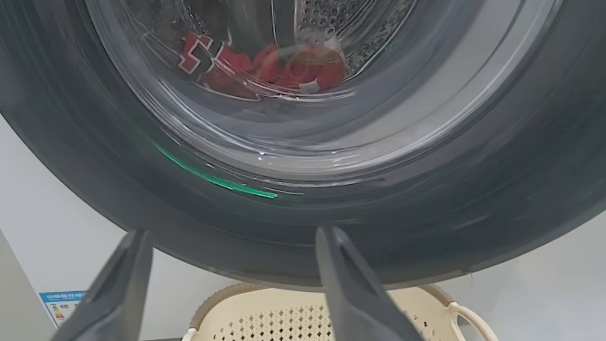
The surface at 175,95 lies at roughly 34.6 centimeters from the camera.
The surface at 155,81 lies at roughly 33.3 centimeters from the camera.
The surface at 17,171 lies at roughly 33.6 centimeters from the camera.
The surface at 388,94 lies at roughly 38.8 centimeters from the camera.
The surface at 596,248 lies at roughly 82.5 centimeters from the camera.
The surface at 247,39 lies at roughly 38.1 centimeters from the camera.
